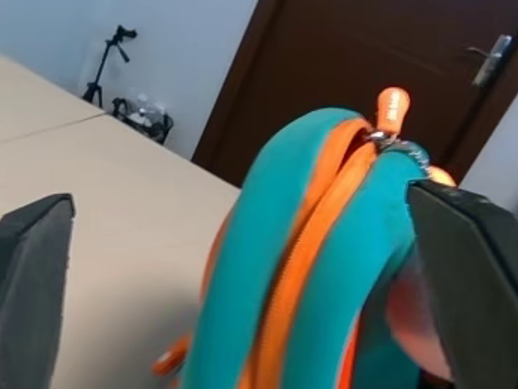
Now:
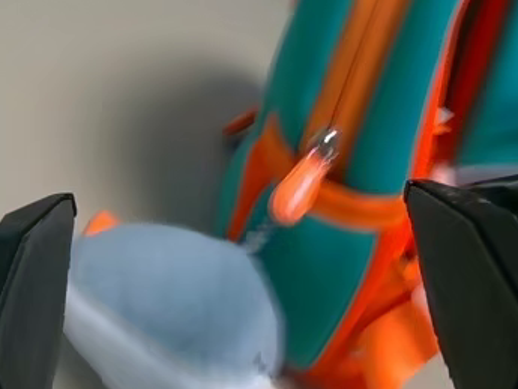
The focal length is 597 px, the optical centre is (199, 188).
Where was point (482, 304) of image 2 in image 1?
on the gripper
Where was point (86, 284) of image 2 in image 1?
out of view
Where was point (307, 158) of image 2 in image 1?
out of view
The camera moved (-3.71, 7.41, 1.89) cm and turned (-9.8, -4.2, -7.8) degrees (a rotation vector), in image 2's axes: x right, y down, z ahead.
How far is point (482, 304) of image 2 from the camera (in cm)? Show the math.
Same point in image 1: it moves with the camera, so can't triangulate
Depth by eye ~ 9.4 cm
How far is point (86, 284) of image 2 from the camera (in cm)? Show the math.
Same point in image 1: out of view, so can't triangulate
Depth by eye ~ 20.9 cm
